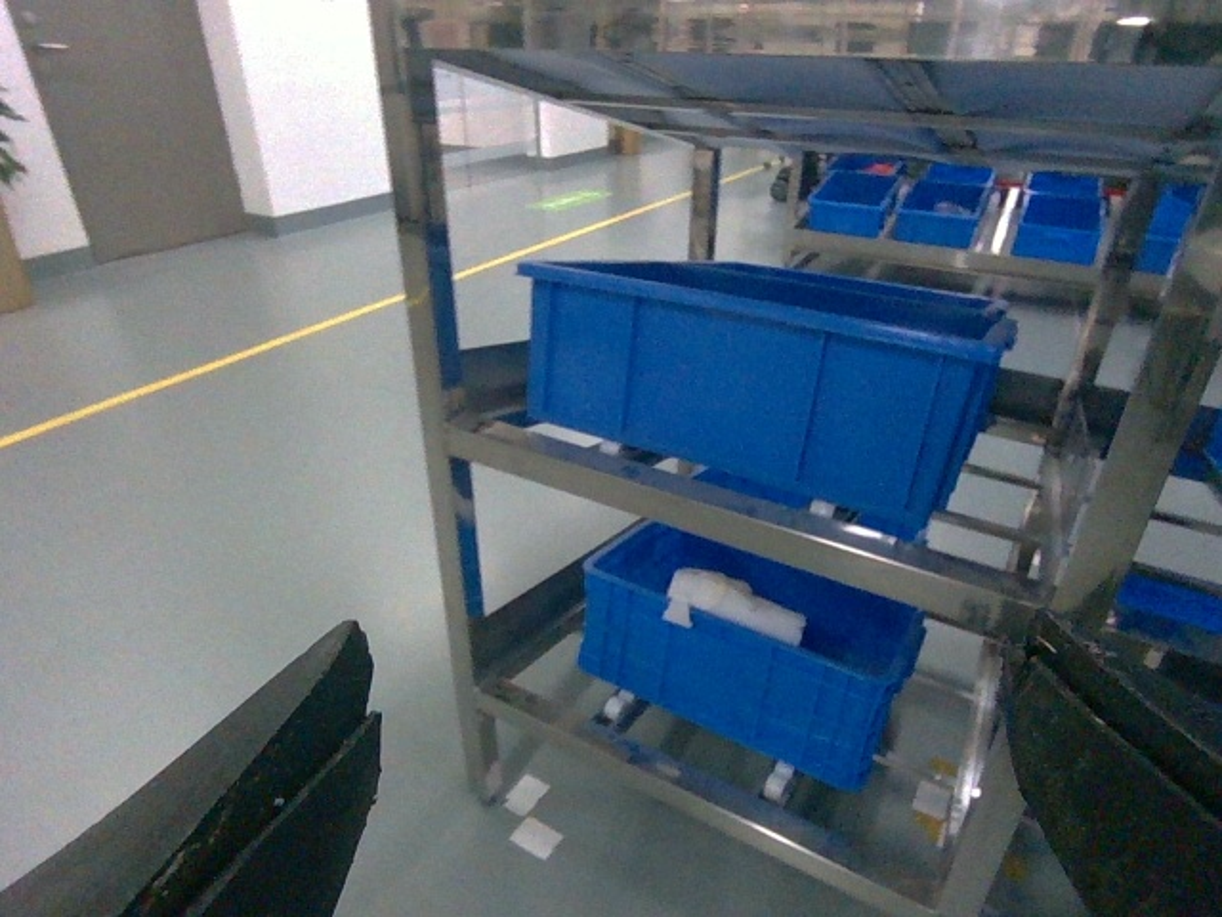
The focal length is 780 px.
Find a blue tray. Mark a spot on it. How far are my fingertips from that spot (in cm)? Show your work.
Where the fingertips would meet: at (693, 650), depth: about 10.0 cm
Blue tray: at (808, 705), depth: about 92.6 cm
Ahead = object depth - fingertip depth = 92.6 - 10.0 = 82.6 cm
Right of the fingertips: about 21.0 cm
Down from the fingertips: about 25.5 cm
Distance = sqrt(ahead^2 + right^2 + down^2) = sqrt(82.6^2 + 21.0^2 + 25.5^2) = 89.0 cm
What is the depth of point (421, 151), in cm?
72.7
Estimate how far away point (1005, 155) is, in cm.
93.4
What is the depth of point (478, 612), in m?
1.031
